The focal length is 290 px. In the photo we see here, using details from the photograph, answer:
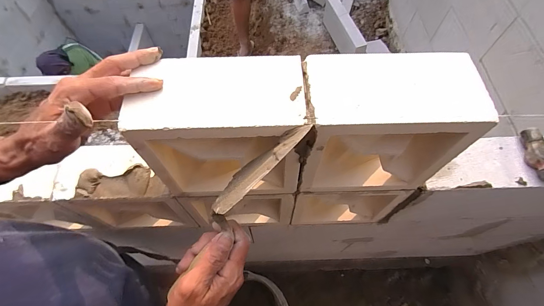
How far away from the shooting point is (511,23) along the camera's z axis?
92.9cm

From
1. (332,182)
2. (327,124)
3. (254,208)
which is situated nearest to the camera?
(327,124)

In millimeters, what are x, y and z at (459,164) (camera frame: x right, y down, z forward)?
(322, 20, 492)

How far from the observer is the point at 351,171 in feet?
1.49

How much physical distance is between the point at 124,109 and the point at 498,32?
3.937ft

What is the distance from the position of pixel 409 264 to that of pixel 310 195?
903mm

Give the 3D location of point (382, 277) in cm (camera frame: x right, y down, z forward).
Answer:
(47.1, 52.9, 121.9)

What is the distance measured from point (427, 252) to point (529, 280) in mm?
275

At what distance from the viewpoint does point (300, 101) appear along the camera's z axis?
1.034ft

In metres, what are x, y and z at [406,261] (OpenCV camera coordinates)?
(0.531, 0.426, 1.129)

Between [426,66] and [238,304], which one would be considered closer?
[426,66]

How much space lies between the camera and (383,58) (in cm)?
34.1

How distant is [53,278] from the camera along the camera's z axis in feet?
0.94

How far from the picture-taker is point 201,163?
16.90 inches

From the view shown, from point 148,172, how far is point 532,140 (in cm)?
64.8

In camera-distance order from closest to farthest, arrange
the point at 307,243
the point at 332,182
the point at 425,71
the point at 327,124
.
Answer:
the point at 327,124 → the point at 425,71 → the point at 332,182 → the point at 307,243

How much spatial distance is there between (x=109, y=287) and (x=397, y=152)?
15.38 inches

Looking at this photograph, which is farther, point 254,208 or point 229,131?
point 254,208

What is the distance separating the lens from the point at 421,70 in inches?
13.07

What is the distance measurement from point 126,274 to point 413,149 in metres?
0.41

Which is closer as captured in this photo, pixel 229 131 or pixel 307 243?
pixel 229 131

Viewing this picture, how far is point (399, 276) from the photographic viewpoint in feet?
3.95

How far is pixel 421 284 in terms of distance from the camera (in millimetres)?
1177
